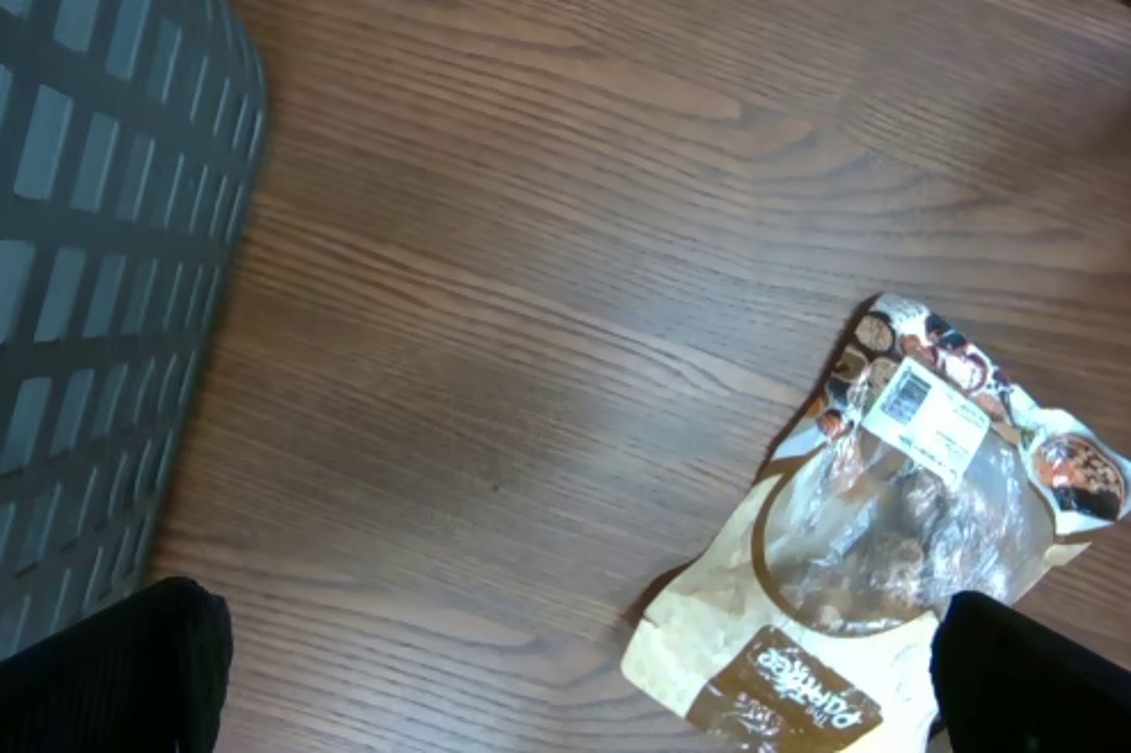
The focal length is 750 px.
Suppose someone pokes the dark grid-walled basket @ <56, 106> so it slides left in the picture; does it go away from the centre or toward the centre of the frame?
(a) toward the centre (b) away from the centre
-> (b)
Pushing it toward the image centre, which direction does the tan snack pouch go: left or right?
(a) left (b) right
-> (a)
